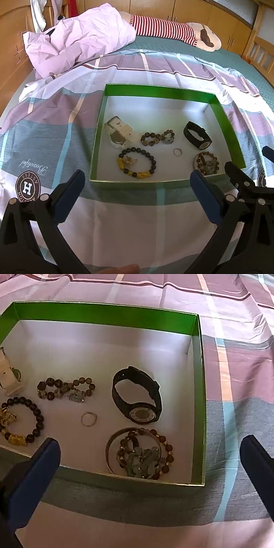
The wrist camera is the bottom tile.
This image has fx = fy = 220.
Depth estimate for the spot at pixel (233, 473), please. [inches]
8.5 inches.
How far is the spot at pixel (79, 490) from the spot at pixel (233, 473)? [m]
0.165 metres.
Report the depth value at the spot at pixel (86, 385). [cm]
27.2 centimetres.
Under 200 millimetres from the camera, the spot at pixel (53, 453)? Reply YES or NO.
YES.
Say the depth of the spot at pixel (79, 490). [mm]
211 millimetres.
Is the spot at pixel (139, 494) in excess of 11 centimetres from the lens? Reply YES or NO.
YES.
